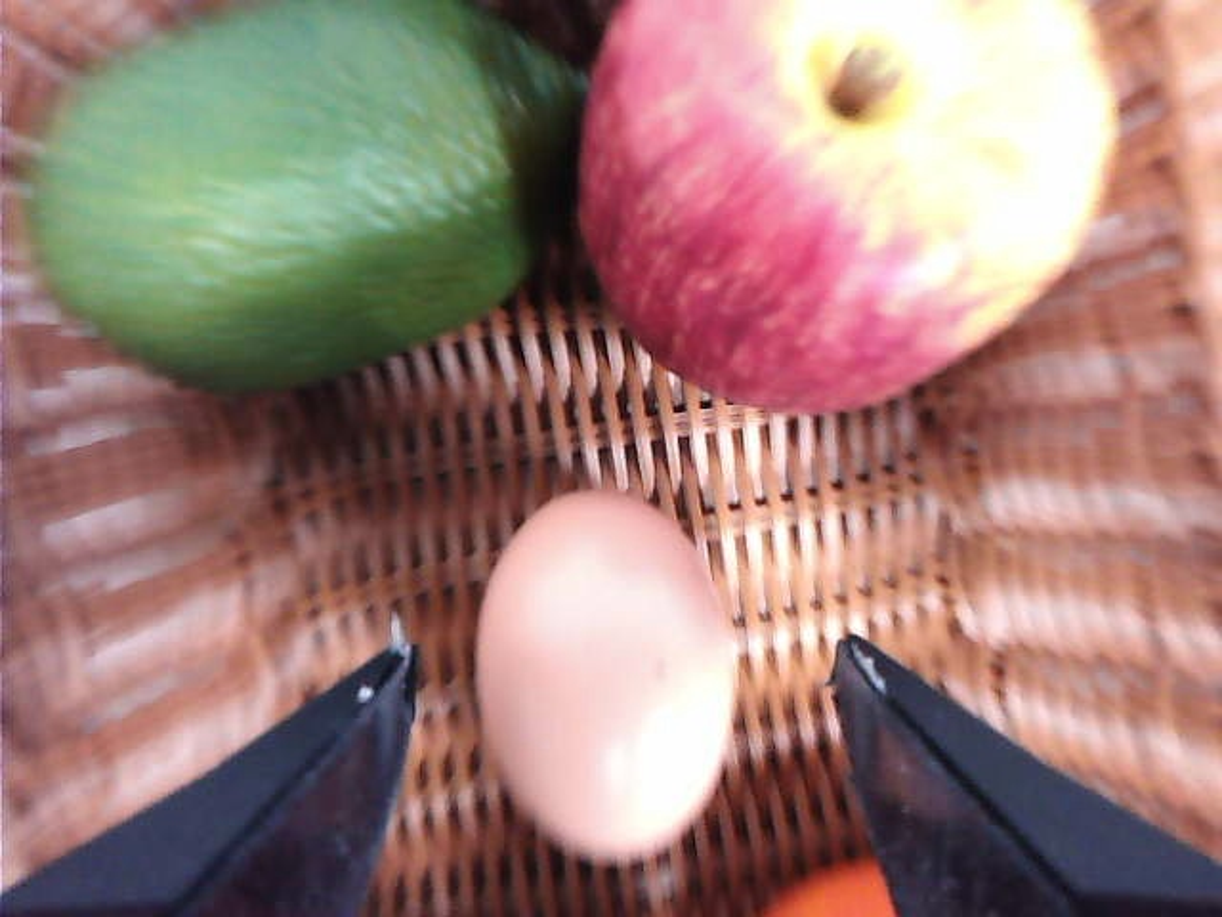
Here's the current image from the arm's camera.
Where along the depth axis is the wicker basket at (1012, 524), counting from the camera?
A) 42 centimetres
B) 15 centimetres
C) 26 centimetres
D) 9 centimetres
B) 15 centimetres
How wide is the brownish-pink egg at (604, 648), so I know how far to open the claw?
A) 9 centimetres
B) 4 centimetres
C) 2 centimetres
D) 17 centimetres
B) 4 centimetres
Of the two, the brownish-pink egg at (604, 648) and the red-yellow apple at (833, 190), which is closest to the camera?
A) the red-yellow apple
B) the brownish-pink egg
A) the red-yellow apple
